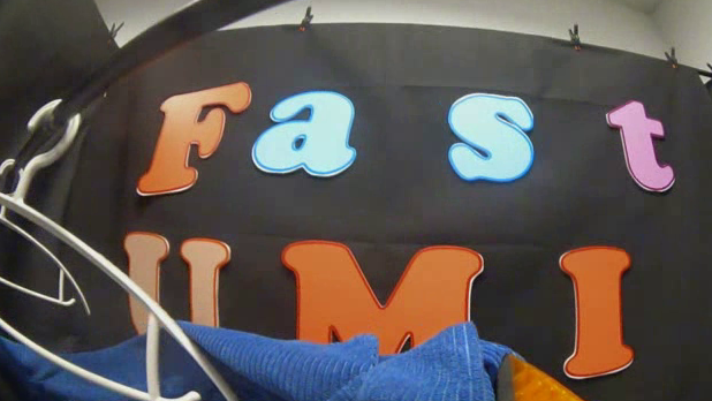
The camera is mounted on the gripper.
**Is the separation between the cloth at pixel (421, 385) and the camera under 20 cm? (Y/N)**
Y

**Is the separation between the point at (453, 58) and the camera under 62 cm? (Y/N)**
N

**Is the separation between the point at (478, 224) and the camera under 100 cm? (Y/N)**
Y

**Is the separation between the point at (280, 65) and the camera under 200 cm? (Y/N)**
Y

**Is the separation between the point at (611, 55) and the camera under 50 cm? (Y/N)**
N

**Is the separation between the point at (684, 317) and the camera under 130 cm? (Y/N)**
Y

**the depth at the point at (654, 93)?**
81.7 cm

